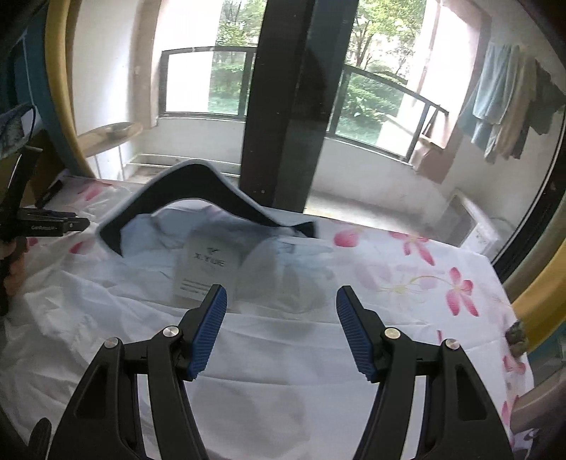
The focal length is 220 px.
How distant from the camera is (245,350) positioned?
174mm

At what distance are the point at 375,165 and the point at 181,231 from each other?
170.1 cm

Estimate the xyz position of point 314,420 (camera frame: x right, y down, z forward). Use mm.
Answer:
(25, 151, 130)

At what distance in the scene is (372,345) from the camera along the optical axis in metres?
0.070

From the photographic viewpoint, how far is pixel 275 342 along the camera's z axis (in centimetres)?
18.4

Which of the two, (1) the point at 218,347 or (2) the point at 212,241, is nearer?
(1) the point at 218,347

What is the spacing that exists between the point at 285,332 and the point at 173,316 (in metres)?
0.108

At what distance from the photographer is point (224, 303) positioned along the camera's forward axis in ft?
0.372

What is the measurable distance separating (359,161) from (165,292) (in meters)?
1.711

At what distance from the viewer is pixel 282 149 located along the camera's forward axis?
1.082 feet

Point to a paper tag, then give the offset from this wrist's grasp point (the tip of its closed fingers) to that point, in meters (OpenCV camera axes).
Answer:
[205, 269], offset (-0.080, -0.002, 0.082)

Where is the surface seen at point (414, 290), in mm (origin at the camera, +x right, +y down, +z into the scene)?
(179, 75, 255)

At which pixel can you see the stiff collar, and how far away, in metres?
(198, 184), 0.234 metres

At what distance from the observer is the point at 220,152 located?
5.388 feet

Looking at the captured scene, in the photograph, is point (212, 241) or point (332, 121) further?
point (332, 121)

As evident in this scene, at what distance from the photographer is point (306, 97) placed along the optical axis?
0.278 metres

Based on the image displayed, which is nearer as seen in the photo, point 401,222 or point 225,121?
point 225,121

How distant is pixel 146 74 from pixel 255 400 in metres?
1.941

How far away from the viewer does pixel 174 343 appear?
0.226 ft
